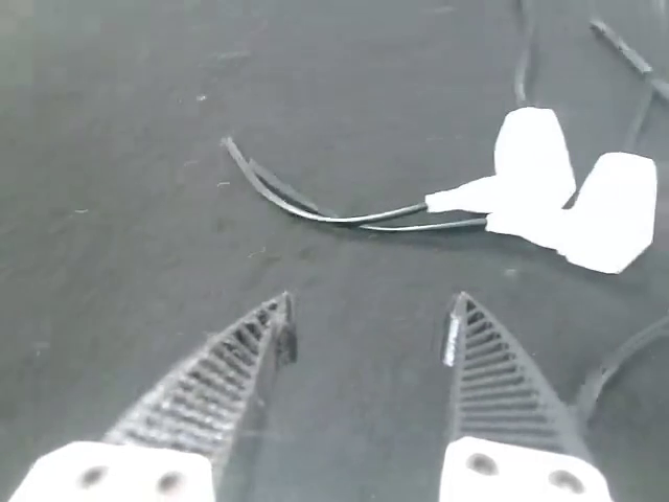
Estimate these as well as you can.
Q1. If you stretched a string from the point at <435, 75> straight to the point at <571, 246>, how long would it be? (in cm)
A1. 12 centimetres

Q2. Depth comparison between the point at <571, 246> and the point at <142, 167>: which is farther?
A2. the point at <142, 167>

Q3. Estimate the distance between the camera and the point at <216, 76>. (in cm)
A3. 27 centimetres

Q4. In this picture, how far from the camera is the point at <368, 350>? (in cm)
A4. 21 centimetres

